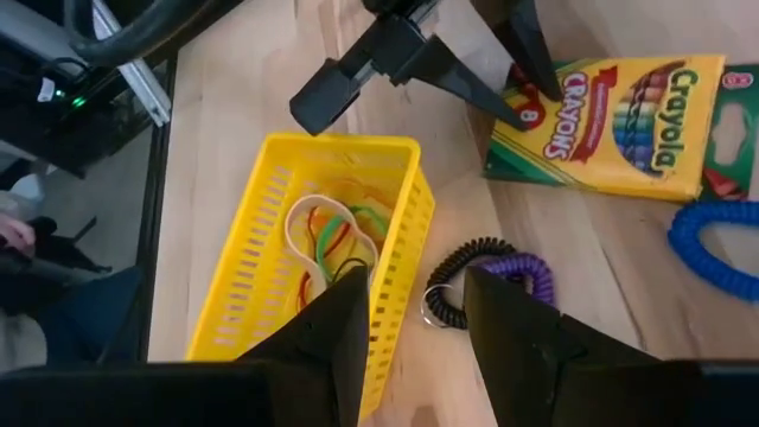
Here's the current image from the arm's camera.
In this photo, the way the yellow-and-green crayon box at pixel (612, 141) must go, left or right, to reach the black coil at pixel (486, 247) is left.
From the camera's view, the hand is located, with respect to the yellow basket at pixel (304, 161), on the right.
Horizontally in the image, the yellow basket at pixel (304, 161) is, relative to the purple coil at pixel (520, 265), to the left.
In this shot, the vertical image direction of the yellow-and-green crayon box at pixel (612, 141) with respect to the black coil at pixel (486, 247) is up.
The purple coil at pixel (520, 265) is the target; the vertical direction the yellow basket at pixel (304, 161) needs to travel in the image is down.
